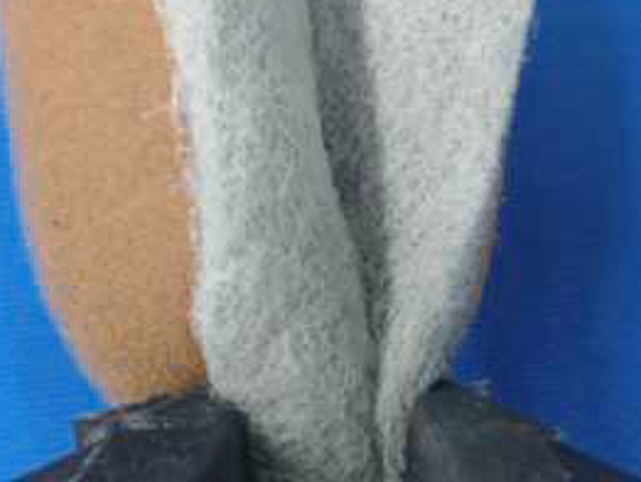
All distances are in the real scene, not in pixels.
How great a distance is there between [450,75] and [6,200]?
0.053m

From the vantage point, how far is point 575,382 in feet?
0.559

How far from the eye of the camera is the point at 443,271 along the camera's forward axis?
151 millimetres

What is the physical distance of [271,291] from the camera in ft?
0.470

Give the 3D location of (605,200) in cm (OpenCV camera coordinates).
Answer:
(3.1, -0.4, 17.4)

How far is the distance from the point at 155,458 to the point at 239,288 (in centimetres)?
2.8

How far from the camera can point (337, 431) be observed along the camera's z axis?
14.6cm

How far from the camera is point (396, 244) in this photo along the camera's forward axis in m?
0.154

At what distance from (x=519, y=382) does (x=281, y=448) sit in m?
0.036

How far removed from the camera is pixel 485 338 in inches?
6.78

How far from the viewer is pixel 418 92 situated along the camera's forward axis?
0.511 feet

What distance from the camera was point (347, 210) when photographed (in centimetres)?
15.6

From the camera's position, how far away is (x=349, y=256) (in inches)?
5.87

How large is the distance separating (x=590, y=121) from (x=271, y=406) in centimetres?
5.4

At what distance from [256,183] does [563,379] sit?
4.6 cm

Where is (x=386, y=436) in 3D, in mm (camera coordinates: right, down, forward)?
(6, 18, 148)

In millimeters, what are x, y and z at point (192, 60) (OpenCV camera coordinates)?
(-12, -16, 147)

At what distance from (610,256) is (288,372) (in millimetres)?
46
